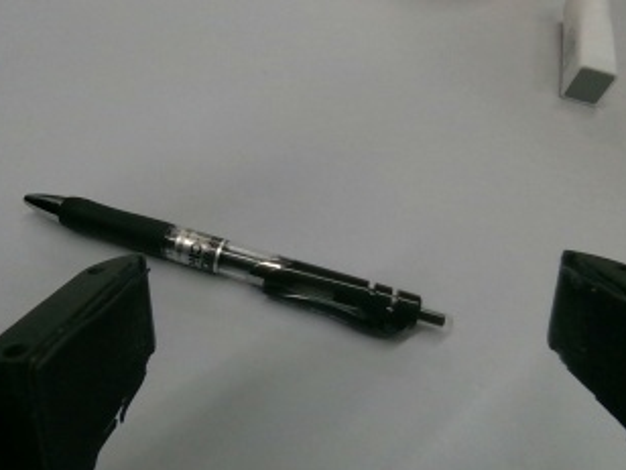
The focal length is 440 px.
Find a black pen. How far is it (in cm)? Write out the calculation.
Position in the image: (385, 310)
Edge pixels: (24, 200), (417, 321)
Size in the image = sqrt((417 - 24)^2 + (321 - 200)^2) = 411 px
True size: about 13.9 cm
Distance = focal length * true size / size in the image = 440 * 13.9 / 411 = 14.9 cm
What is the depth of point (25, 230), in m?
0.15
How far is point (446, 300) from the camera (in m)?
0.15
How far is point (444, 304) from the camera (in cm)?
15.1
